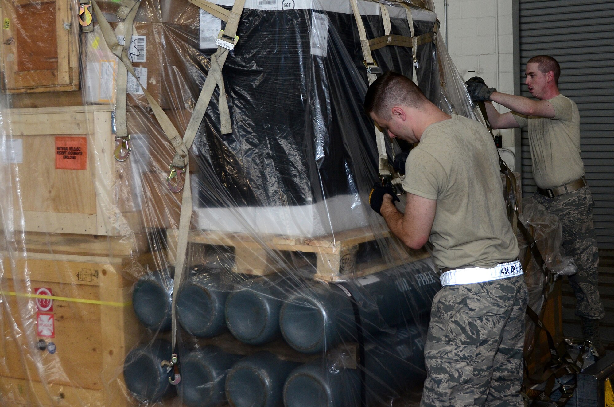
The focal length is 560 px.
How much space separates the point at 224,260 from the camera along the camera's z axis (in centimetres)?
240

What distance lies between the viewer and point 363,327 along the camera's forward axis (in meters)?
2.19

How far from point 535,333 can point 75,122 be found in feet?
8.50

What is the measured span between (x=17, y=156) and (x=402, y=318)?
6.56ft

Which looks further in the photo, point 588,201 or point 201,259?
point 588,201

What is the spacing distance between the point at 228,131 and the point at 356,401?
1223 millimetres

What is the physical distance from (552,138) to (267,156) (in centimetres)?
233

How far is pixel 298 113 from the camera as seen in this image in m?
2.28

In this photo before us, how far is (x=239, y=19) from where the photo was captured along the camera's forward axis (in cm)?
231

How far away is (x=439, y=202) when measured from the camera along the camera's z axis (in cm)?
211

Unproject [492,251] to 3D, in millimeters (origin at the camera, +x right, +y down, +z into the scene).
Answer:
(707, 184, 2121)

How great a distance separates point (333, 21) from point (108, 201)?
49.3 inches

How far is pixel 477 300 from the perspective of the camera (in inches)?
82.7

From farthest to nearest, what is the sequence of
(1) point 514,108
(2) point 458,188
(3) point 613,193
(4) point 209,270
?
1. (3) point 613,193
2. (1) point 514,108
3. (4) point 209,270
4. (2) point 458,188

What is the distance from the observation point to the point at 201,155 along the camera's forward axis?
2.50 m

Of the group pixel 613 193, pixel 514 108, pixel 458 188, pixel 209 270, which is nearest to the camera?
pixel 458 188

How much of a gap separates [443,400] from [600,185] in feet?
17.0

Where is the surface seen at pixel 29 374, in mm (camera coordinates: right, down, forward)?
(-1355, 834, 2713)

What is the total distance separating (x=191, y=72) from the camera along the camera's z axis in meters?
2.50

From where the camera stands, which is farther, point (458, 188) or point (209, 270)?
point (209, 270)

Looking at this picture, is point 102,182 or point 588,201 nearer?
point 102,182

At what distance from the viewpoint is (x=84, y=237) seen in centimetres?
265

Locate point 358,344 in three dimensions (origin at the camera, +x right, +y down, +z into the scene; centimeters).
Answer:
(20, 55, 217)
